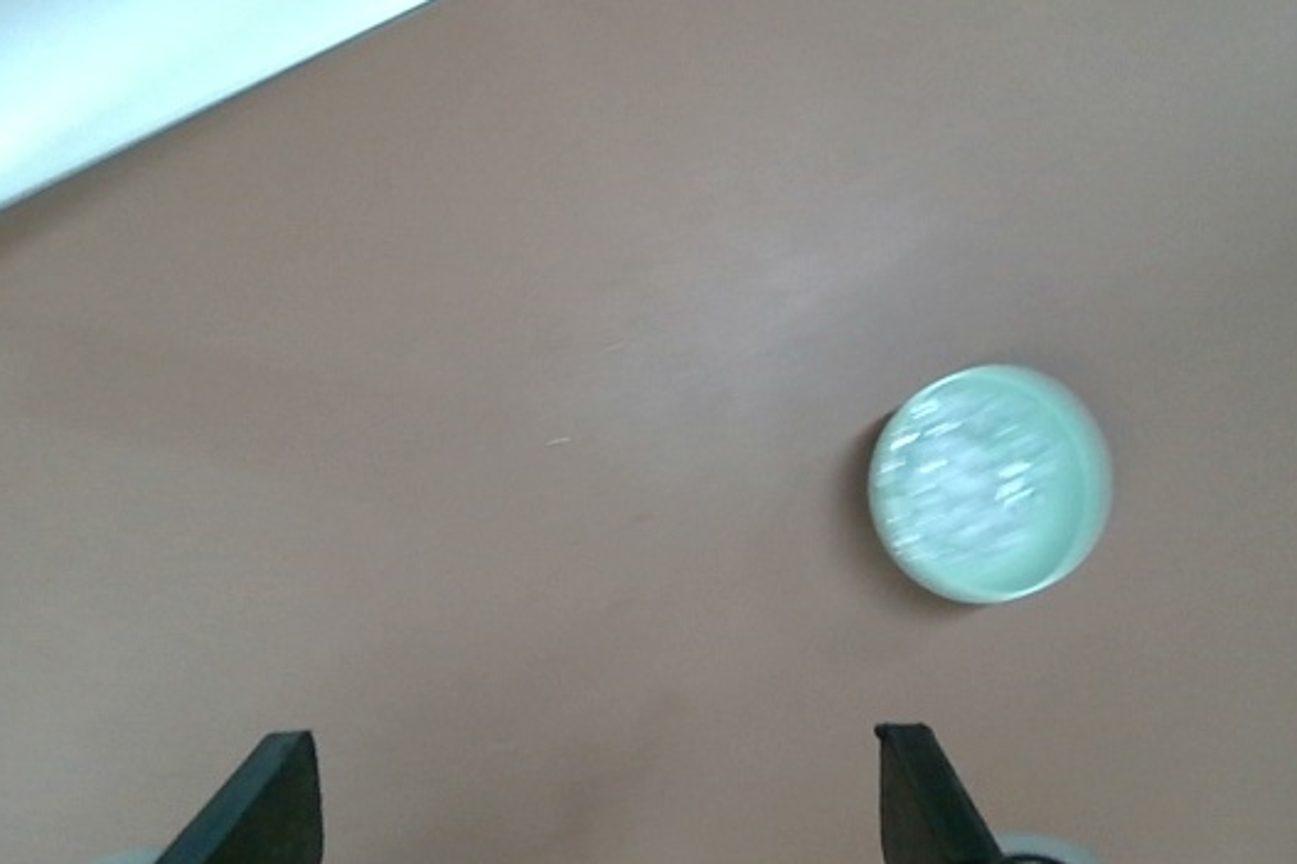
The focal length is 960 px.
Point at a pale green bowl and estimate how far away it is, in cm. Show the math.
Location: (990, 478)
Opposite edges: (938, 381), (1040, 586)
Span in the image = √((1040 − 938)² + (586 − 381)²) = 229 px
Real span ≈ 13.4 cm
Depth = focal length × real span / span in the image = 960 × 13.4 / 229 = 56.2 cm
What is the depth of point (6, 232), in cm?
57.2
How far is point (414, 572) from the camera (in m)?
0.57
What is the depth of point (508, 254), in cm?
59.5
